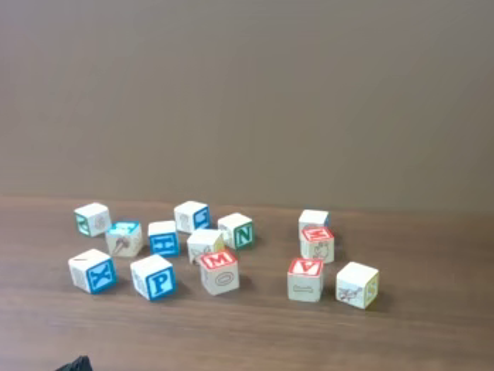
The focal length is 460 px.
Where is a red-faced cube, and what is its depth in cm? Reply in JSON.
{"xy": [217, 262], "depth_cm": 44.7}
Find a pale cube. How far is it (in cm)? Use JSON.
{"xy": [358, 276], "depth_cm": 42.8}
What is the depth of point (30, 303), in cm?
43.9
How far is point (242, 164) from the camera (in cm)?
62.5
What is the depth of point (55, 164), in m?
0.66
